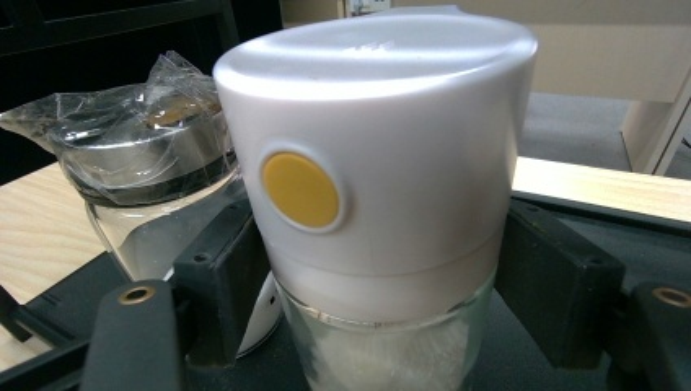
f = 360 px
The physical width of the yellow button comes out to 1.2 centimeters.
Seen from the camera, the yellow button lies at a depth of 4.6 centimeters.
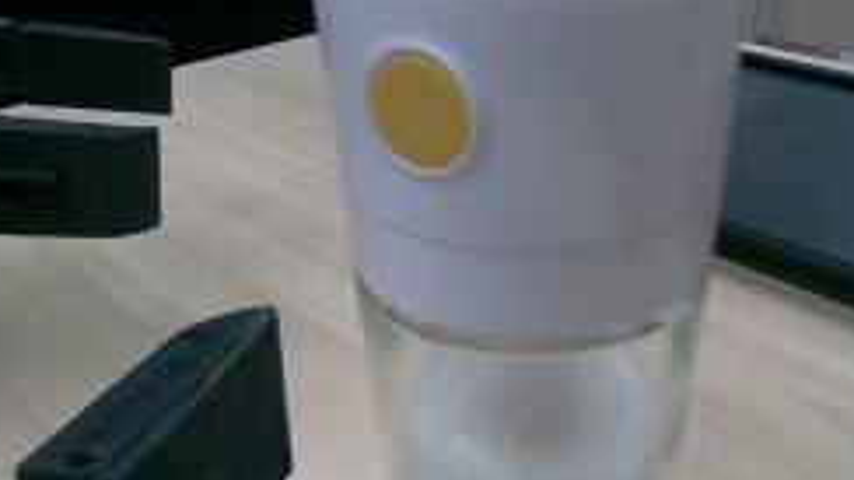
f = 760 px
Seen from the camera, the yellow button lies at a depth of 9.1 centimeters.
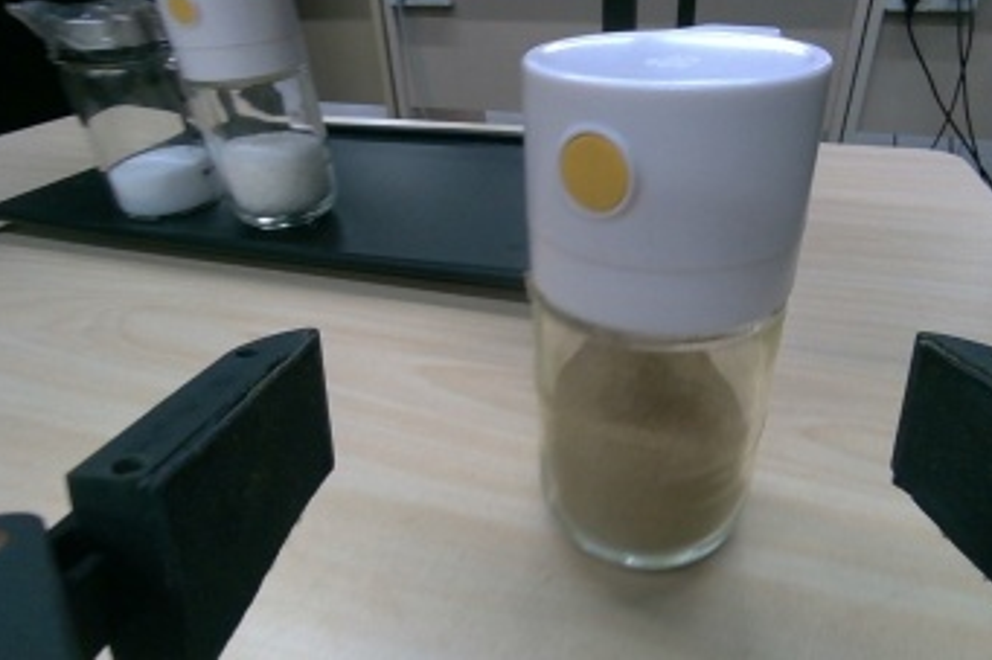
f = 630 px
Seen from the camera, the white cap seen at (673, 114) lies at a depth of 10.3 centimeters.
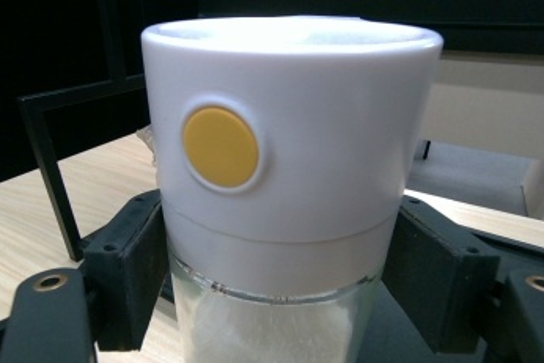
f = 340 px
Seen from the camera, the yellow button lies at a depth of 4.8 centimeters.
